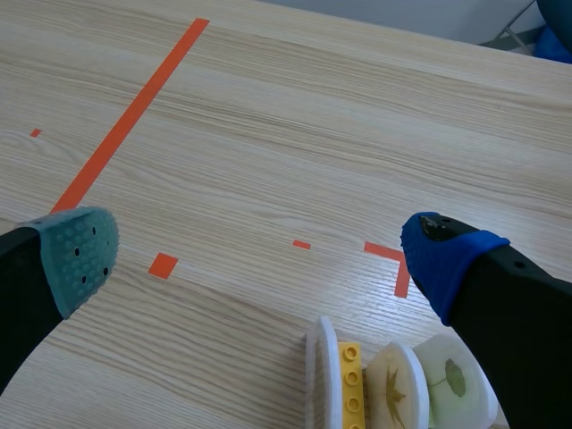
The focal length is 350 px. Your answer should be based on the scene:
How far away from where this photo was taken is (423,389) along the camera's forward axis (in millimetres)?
181

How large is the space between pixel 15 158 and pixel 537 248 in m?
0.510

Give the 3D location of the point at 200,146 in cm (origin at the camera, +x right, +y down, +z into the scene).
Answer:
(-9.4, -6.9, 35.9)

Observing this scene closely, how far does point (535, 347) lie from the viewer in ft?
0.224

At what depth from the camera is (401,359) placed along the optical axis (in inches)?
7.72

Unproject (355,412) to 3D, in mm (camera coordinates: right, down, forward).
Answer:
(42, 133, 230)

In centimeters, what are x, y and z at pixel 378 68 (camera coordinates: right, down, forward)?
(10.4, -17.4, 41.9)

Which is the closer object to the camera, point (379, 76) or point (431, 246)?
point (431, 246)

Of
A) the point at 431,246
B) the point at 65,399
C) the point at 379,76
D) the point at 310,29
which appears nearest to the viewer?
the point at 431,246

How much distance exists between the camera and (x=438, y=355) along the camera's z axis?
0.207 meters

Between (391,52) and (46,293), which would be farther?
(391,52)

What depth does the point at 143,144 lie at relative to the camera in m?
0.359

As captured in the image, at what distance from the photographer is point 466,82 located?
16.16 inches

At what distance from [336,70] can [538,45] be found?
4.784 ft

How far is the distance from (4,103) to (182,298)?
0.312m

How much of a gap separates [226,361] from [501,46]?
1680mm

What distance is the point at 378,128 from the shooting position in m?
0.376

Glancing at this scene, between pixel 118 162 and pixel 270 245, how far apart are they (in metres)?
0.177

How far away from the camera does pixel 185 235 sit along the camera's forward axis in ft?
1.024

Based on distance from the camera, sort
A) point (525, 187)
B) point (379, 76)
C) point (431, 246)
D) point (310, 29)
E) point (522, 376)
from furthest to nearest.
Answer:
point (310, 29), point (379, 76), point (525, 187), point (431, 246), point (522, 376)

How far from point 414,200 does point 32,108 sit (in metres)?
0.417

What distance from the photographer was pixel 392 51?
0.434 m
